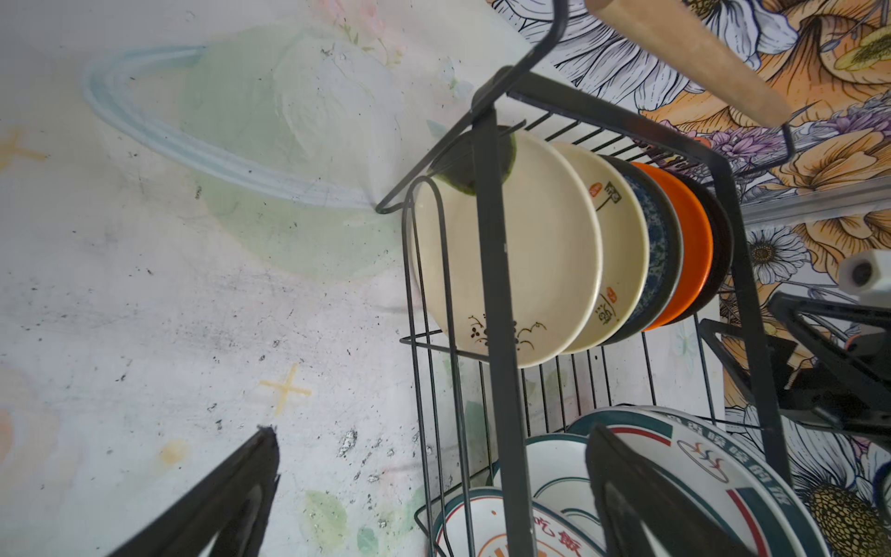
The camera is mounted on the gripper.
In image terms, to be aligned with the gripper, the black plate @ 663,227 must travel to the left.
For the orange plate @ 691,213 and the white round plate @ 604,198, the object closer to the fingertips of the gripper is the white round plate.
